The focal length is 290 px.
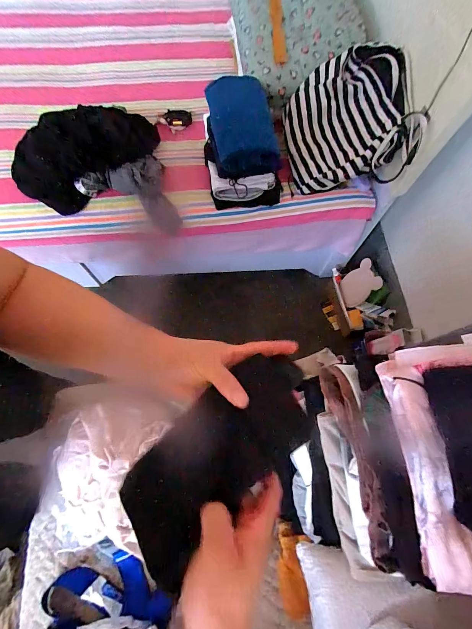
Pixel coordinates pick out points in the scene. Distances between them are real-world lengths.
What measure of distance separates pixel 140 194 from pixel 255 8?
721 mm

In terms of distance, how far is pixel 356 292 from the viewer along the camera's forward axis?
108.2 cm

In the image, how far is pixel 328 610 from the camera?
0.416 meters

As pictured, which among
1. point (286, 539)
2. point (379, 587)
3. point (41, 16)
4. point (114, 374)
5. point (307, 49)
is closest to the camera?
point (114, 374)

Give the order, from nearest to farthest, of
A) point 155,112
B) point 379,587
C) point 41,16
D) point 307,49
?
point 379,587
point 307,49
point 155,112
point 41,16

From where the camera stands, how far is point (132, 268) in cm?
106.9

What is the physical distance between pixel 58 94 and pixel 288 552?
152.1 cm

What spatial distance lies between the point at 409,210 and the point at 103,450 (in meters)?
1.014

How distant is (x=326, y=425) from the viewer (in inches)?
18.03

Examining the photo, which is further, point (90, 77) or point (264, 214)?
point (90, 77)

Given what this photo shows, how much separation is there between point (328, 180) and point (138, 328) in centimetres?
74.3

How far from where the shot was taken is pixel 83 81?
3.293 feet

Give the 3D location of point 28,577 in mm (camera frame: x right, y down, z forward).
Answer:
(-408, 518, 565)

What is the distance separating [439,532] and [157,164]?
103.1 centimetres

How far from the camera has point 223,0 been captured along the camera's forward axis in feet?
3.755

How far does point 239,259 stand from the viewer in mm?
1088

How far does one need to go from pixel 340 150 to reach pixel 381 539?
2.747ft

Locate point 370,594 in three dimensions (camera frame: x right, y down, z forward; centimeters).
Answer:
(18.9, 39.6, 40.5)

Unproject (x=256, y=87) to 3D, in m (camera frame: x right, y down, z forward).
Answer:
(0.053, -0.575, 0.728)

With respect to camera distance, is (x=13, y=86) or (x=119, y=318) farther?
(x=13, y=86)

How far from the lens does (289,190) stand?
2.789ft

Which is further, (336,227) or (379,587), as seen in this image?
(336,227)

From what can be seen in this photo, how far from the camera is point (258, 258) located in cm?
109.0
